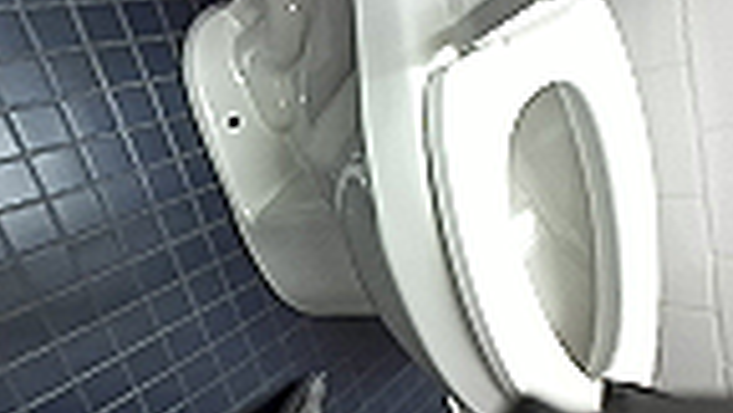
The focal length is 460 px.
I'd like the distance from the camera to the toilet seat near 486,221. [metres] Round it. 0.33 m.
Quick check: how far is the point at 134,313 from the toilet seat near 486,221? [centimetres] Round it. 47 cm.
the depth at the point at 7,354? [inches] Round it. 19 in.
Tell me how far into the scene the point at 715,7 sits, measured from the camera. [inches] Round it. 19 in.
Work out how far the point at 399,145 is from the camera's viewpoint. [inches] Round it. 12 in.
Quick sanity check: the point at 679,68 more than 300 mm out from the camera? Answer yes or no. Yes.
